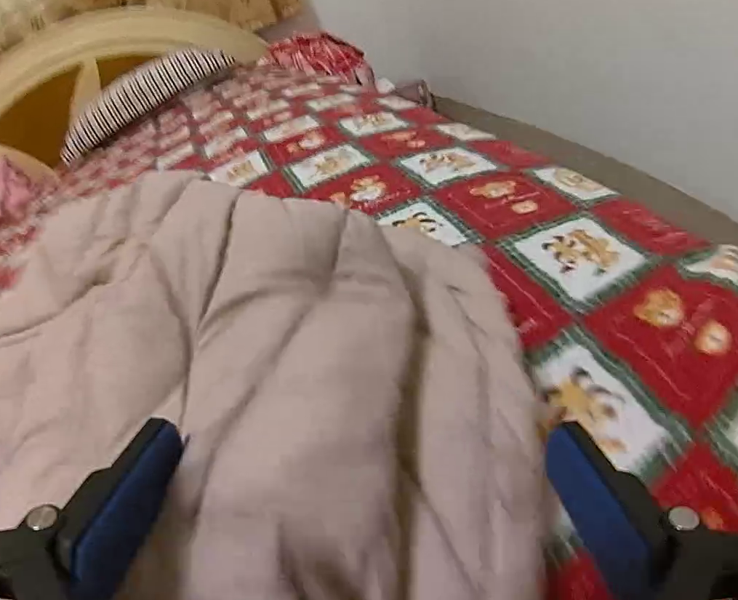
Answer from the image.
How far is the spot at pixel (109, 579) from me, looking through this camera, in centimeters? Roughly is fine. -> The spot at pixel (109, 579) sits 7 cm from the camera.
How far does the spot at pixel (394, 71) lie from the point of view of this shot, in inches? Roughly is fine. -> From the lens, the spot at pixel (394, 71) is about 70 in away.
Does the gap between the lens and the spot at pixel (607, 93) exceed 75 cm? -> yes
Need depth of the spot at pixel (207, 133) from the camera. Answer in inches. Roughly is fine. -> Relative to the camera, the spot at pixel (207, 133) sits at a depth of 27 in.
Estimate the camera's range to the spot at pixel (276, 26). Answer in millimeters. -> The estimated depth of the spot at pixel (276, 26) from the camera is 1530 mm.
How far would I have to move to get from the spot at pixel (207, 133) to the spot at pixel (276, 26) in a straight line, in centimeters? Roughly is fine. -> The actual distance between the spot at pixel (207, 133) and the spot at pixel (276, 26) is close to 118 cm.
